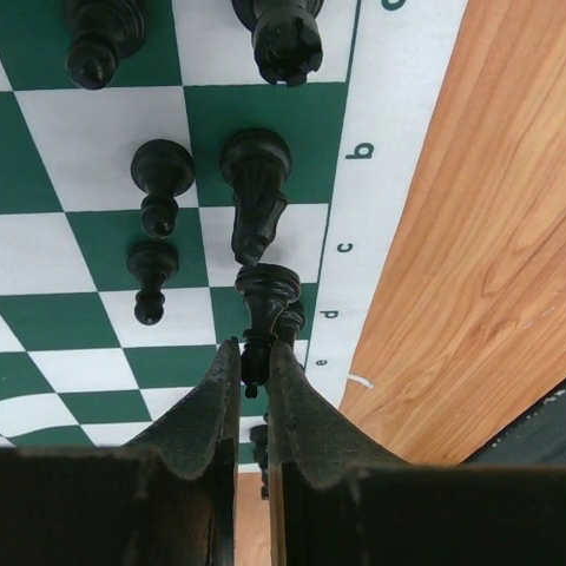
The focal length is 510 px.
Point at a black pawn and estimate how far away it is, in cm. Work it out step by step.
Position in the image: (163, 162)
Edges: (156, 141), (174, 227)
Span in pixels = √((174 - 156)² + (227 - 141)²) = 88 px
Physical span ≈ 2.1 cm
Distance from the camera = focal length · physical span / span in pixels = 510 · 2.1 / 88 = 12.2 cm
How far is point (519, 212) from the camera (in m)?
0.153
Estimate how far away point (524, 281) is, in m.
0.182
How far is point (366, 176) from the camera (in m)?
0.136
